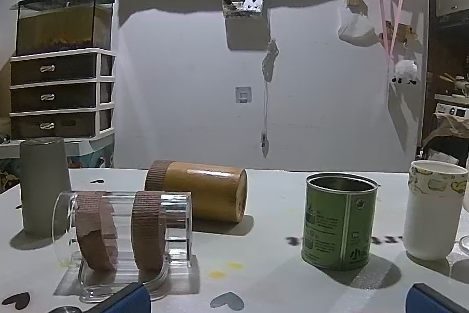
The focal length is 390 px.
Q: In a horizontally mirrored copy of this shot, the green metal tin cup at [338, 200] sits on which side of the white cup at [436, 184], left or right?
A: right
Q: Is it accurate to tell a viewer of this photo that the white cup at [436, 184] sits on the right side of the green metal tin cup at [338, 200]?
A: yes
